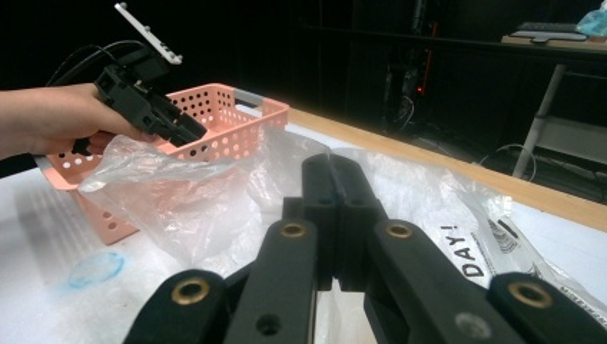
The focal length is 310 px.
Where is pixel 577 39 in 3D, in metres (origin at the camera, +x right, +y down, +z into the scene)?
(0.830, -0.400, 0.936)

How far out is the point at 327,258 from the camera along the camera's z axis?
0.083 m

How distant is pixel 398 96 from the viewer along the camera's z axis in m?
1.899

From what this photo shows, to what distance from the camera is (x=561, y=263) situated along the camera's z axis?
29.2cm

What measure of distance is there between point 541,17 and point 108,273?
1.940 meters

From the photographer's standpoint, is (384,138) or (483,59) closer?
(384,138)

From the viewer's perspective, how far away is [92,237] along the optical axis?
344 mm

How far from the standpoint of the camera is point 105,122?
0.337 metres

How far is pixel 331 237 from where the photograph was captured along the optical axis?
8.3 cm

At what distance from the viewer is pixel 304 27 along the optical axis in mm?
1369

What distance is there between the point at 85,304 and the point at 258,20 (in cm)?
131.3

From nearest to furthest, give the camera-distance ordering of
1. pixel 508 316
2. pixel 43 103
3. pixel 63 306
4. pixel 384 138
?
pixel 508 316, pixel 63 306, pixel 43 103, pixel 384 138

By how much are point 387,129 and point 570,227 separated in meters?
1.638

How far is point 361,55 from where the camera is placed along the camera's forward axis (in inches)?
57.97

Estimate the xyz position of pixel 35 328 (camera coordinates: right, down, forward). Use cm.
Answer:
(-21.8, 12.8, 25.2)

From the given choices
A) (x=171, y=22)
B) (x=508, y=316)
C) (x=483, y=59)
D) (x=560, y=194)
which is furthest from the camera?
(x=483, y=59)

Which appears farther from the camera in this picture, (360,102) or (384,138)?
(360,102)

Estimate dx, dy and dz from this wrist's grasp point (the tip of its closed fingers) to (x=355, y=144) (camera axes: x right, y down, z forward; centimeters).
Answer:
(8.2, -5.4, 42.7)

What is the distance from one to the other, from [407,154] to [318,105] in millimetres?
1159

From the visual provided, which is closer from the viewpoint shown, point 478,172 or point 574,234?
point 574,234

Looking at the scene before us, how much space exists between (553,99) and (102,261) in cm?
164.9

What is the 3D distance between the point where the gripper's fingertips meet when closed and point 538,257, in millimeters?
262

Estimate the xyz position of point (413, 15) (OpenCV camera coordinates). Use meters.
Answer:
(0.643, -0.915, 1.808)

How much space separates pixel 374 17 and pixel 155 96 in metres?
1.439

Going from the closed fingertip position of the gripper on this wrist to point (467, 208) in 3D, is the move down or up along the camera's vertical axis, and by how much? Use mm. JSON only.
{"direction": "down", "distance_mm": 31}

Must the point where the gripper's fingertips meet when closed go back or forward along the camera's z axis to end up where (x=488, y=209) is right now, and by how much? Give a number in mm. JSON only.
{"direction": "forward", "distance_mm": 204}

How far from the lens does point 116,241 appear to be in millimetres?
337
